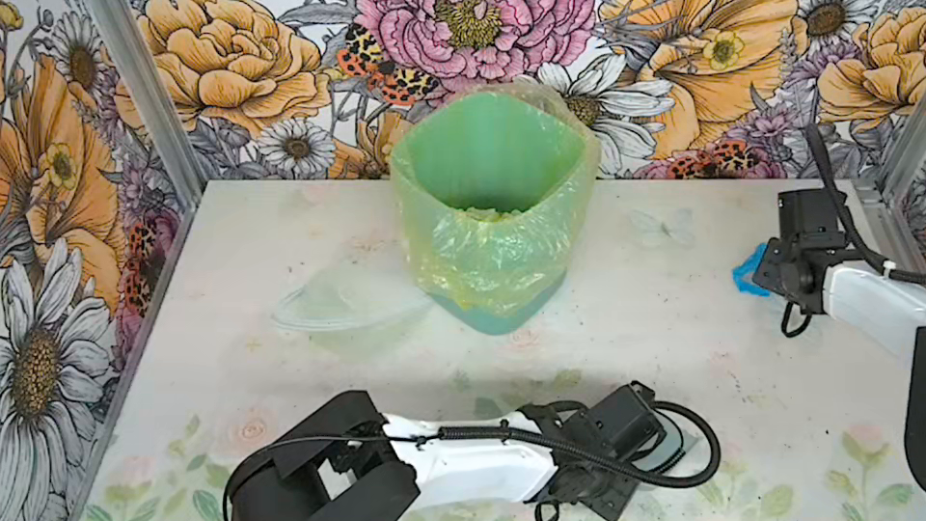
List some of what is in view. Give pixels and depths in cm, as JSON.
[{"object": "yellow plastic bin liner", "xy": [494, 185], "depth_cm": 107.3}, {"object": "green trash bin", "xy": [495, 186], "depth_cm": 107.2}]
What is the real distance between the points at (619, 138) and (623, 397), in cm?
59.0
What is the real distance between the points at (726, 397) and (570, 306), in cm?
25.3
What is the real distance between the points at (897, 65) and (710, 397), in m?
0.584
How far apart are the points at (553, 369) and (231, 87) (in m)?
0.641
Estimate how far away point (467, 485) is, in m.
0.562
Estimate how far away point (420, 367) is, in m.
1.021
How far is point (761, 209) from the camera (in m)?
1.227
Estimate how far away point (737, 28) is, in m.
1.053
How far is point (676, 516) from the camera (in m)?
0.886
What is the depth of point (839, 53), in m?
1.090
